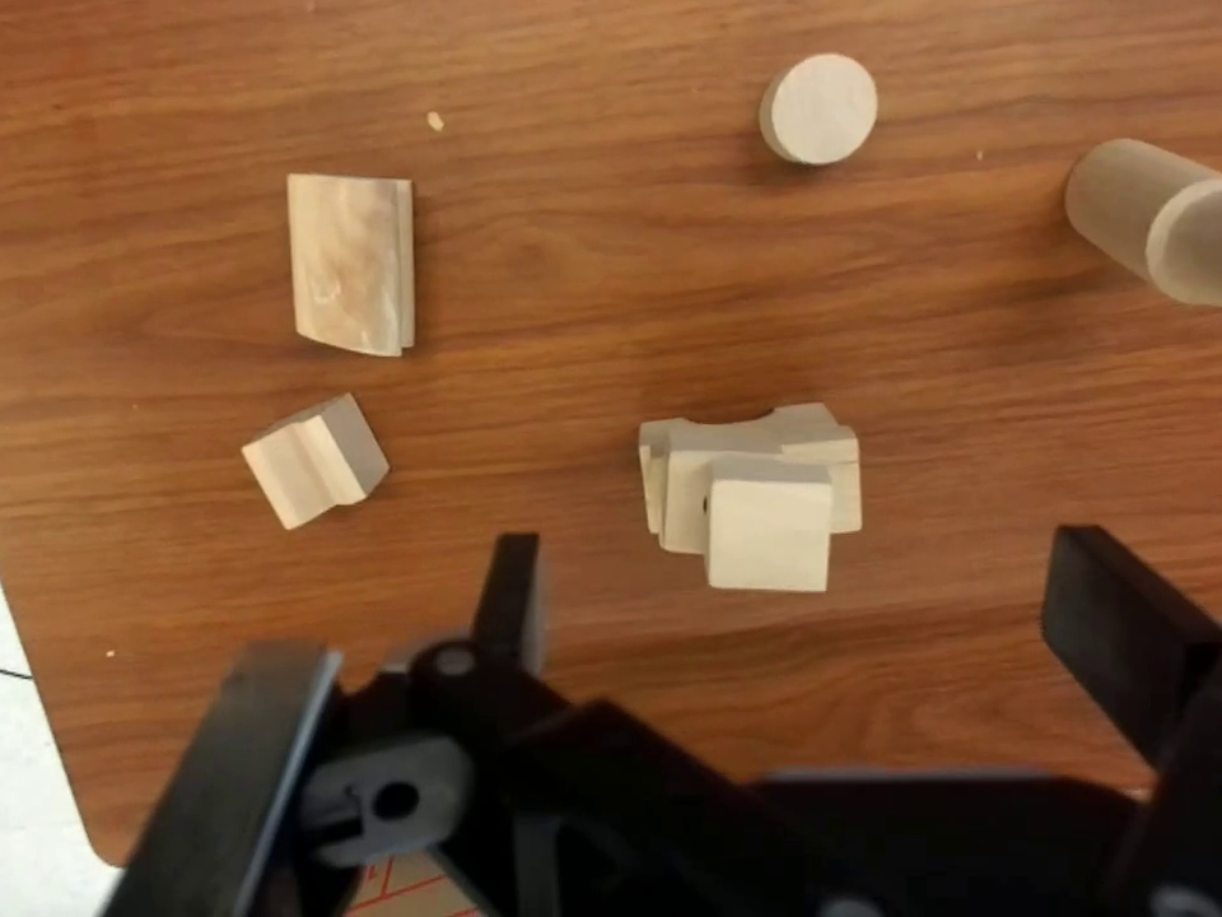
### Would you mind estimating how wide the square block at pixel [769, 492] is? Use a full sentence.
The square block at pixel [769, 492] has a width of 3.0 cm.

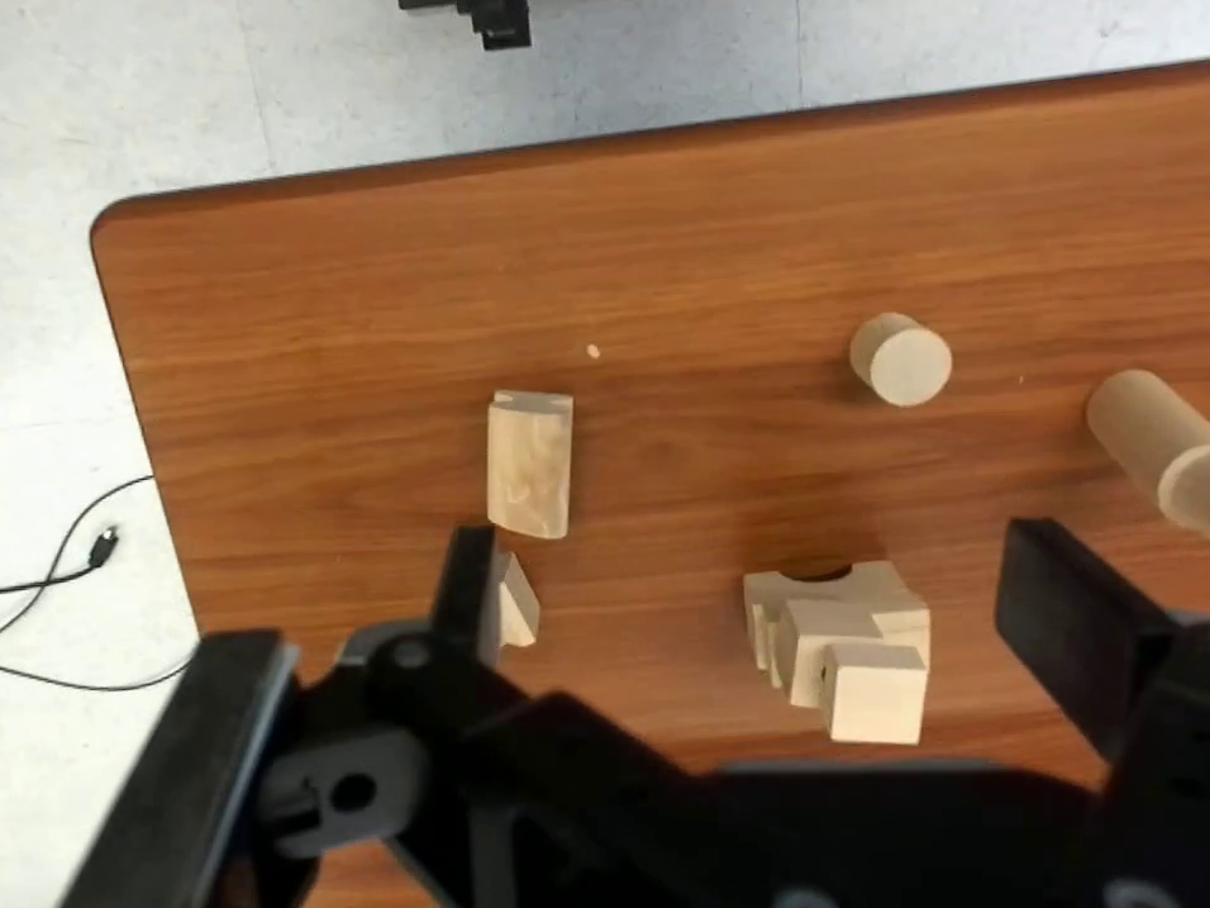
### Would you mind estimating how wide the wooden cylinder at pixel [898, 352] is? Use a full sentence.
The wooden cylinder at pixel [898, 352] has a width of 3.8 cm.

